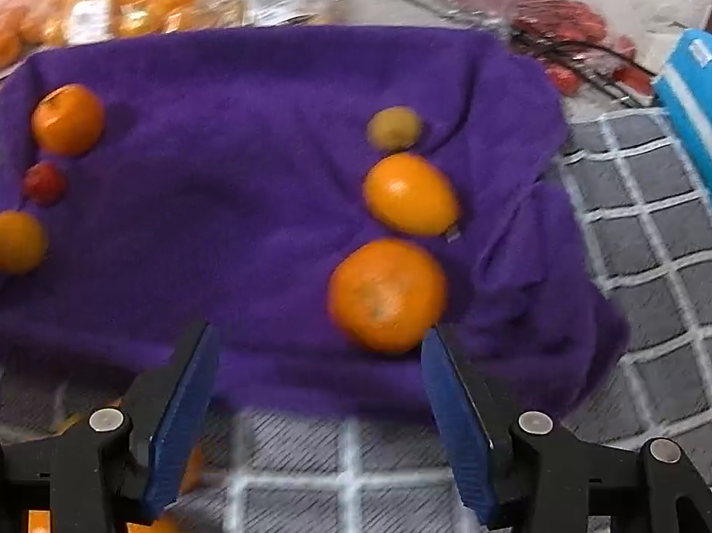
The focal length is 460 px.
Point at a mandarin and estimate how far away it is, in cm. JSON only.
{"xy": [387, 295], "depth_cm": 15.7}
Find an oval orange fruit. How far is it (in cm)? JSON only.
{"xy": [412, 194], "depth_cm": 19.4}
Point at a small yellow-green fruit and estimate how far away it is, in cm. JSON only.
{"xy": [395, 126], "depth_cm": 22.6}
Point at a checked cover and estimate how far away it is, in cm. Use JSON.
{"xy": [386, 530], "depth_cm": 13.6}
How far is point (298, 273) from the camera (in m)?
0.201
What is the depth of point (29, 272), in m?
0.203
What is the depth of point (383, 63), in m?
0.260
